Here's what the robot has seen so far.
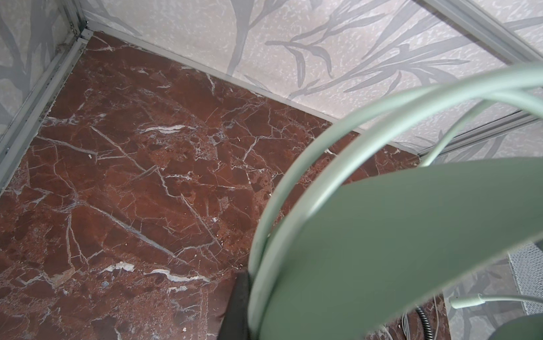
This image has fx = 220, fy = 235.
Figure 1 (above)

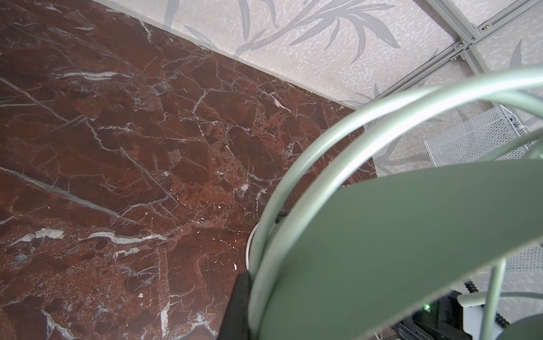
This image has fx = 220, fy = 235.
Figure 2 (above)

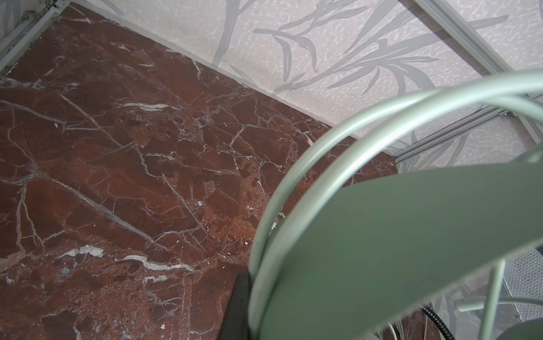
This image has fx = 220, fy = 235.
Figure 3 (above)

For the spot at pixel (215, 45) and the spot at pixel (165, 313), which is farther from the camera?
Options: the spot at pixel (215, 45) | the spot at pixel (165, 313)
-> the spot at pixel (215, 45)
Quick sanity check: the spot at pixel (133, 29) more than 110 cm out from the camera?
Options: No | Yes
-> No
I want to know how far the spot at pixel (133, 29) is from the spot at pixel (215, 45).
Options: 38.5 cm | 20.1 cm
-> 20.1 cm
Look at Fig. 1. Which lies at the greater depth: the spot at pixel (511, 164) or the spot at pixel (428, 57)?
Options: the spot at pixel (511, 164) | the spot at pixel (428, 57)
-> the spot at pixel (428, 57)
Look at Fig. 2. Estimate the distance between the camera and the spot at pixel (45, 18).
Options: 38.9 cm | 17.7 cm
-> 38.9 cm
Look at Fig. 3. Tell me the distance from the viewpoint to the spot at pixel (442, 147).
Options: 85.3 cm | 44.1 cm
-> 85.3 cm
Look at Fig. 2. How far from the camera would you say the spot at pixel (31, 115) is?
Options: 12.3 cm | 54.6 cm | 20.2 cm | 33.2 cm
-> 33.2 cm
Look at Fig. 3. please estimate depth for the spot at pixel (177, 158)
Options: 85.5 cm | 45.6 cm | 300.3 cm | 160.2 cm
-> 45.6 cm
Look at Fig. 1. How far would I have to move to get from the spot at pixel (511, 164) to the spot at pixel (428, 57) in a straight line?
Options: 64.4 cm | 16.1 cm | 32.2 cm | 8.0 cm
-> 64.4 cm
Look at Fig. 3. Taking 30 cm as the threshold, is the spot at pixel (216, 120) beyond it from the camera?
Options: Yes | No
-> Yes
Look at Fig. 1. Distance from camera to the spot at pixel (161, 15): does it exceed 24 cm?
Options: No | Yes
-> Yes
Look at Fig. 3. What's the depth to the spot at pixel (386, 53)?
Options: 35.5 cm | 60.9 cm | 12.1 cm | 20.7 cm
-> 60.9 cm
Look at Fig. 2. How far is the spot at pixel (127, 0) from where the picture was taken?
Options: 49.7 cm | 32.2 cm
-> 49.7 cm
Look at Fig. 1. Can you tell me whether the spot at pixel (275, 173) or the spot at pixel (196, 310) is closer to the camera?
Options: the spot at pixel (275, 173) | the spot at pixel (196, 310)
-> the spot at pixel (196, 310)
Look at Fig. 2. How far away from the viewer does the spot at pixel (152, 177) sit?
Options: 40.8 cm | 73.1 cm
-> 40.8 cm
